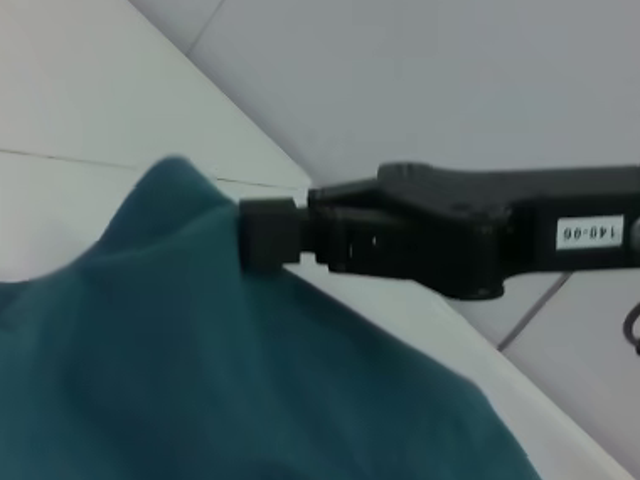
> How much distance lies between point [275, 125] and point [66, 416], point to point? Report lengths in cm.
57.9 centimeters.
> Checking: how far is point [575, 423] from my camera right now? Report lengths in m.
0.780 meters.
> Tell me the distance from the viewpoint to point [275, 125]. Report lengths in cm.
89.0 centimeters.
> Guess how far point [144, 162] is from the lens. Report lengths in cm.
62.4 centimeters.
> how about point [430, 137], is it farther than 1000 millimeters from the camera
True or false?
False.
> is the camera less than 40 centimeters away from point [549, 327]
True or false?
False.
